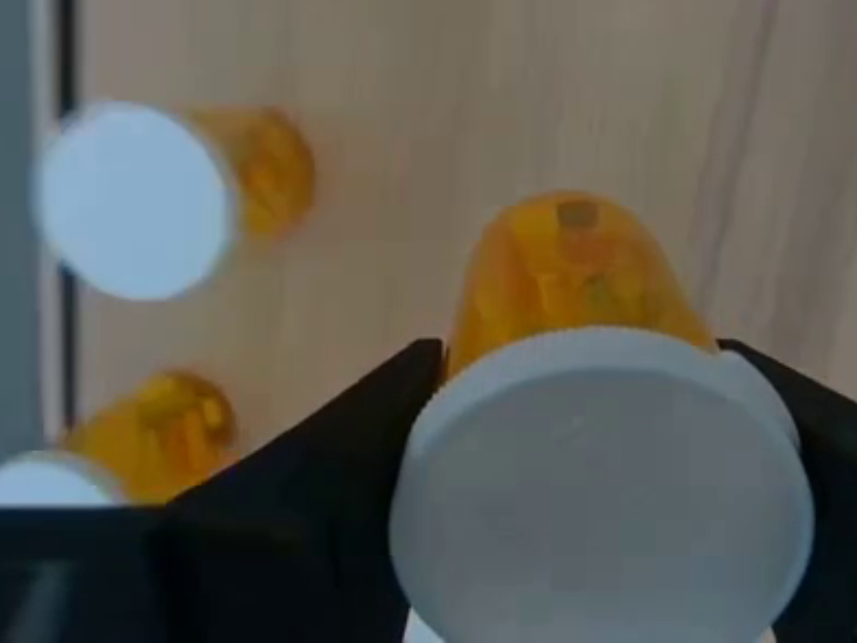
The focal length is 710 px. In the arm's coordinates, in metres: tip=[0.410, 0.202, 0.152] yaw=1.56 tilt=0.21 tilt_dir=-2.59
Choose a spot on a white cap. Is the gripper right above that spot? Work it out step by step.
White cap: pixel (600, 510)
Where the gripper would land: (586, 379)
Offset right in the image ≈ 0.002 m
Offset up in the image ≈ 0.000 m
Image right, in the arm's axes = (cos(yaw), sin(yaw)) = (cos(1.56), sin(1.56)) = (0.011, 1.000)
Image up, in the arm's axes = (-sin(yaw), cos(yaw)) = (-1.000, 0.011)
Move = offset right * image right + offset up * image up = 0.002 * (0.011, 1.000) + 0.000 * (-1.000, 0.011) = (0.000, 0.002) m
New position = tip + move = (0.410, 0.202) + (0.000, 0.002) = (0.410, 0.204) m
Distance to move = sqrt(0.000^2 + 0.002^2) = 0.002 m
Lined up (within 0.02 m)? 0.002 < 0.02, so yes
